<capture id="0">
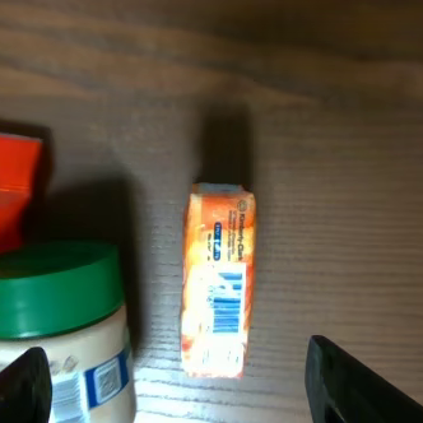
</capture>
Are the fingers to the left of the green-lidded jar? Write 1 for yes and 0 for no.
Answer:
0
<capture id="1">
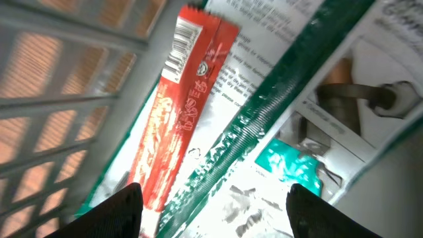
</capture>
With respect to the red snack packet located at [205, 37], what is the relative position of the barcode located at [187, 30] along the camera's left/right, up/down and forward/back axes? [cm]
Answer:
0.9 left, then 0.4 up, then 0.1 forward
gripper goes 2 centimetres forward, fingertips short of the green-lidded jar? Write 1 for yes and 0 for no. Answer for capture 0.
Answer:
1
